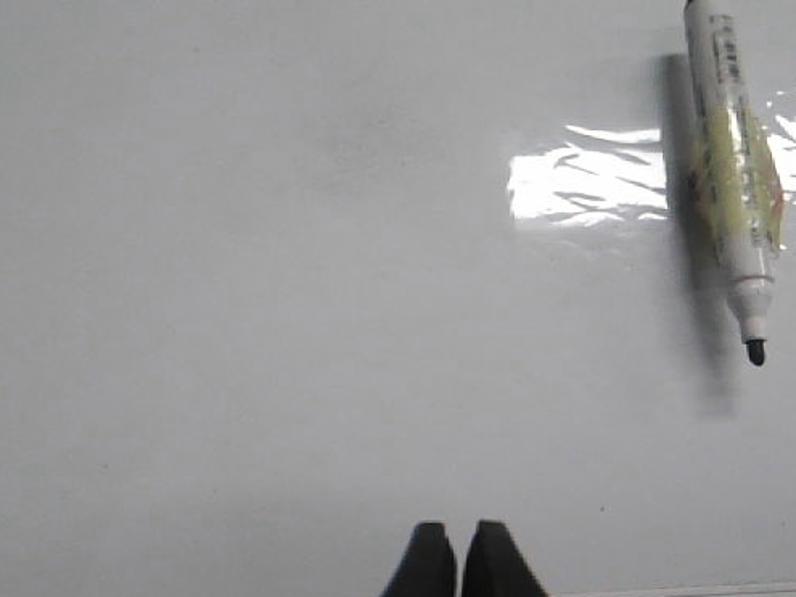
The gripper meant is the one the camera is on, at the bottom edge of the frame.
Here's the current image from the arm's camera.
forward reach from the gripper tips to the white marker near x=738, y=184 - 146 millimetres
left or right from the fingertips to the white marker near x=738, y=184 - Right
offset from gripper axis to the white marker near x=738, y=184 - Right: 87 millimetres, then up: 35 millimetres
